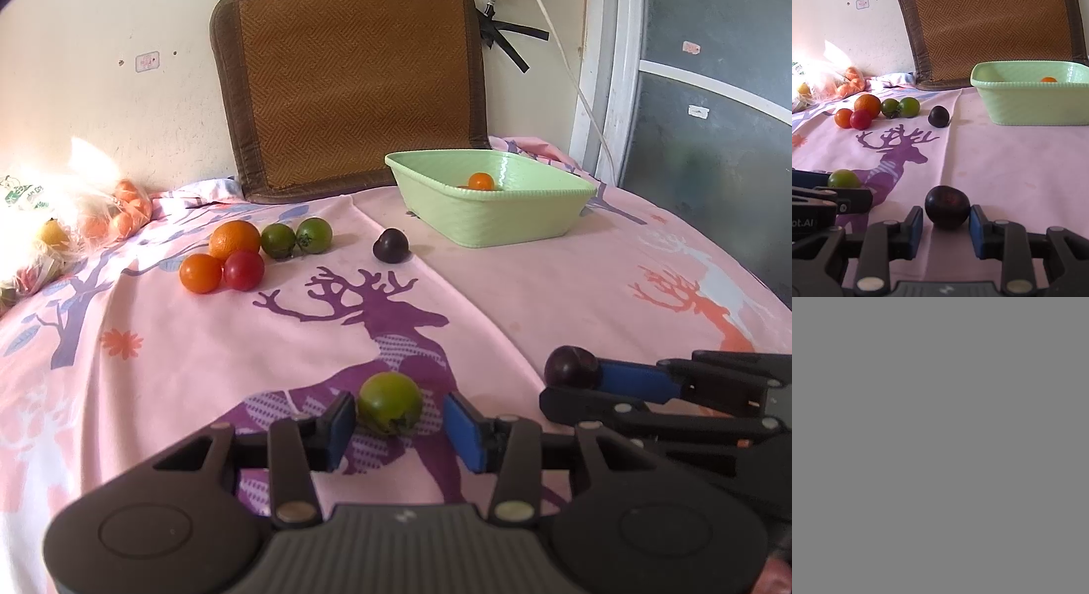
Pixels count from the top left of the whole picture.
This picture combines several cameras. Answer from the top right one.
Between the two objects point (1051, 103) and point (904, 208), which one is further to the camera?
point (1051, 103)

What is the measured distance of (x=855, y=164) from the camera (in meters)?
0.244

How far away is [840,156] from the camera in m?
0.265

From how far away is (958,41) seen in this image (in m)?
0.511

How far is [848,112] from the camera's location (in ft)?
1.102

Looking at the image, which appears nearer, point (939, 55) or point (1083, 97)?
point (1083, 97)

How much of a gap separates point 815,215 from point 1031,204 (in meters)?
0.137

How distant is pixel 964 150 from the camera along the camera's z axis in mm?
243

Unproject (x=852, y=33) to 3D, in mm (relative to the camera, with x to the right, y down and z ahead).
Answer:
(-217, -284, 552)

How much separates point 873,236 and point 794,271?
32 mm

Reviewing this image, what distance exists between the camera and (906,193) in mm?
195

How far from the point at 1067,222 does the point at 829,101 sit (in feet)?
1.682

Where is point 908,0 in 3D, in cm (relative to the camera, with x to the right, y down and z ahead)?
(-7.2, -32.6, 48.6)

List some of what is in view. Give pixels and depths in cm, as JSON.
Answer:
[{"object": "dark plum", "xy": [947, 210], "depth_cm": 13.4}]

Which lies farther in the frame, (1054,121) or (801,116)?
(801,116)

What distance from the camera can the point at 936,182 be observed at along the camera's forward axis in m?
0.198

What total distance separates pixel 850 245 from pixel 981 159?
159 mm

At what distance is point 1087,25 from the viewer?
0.449m
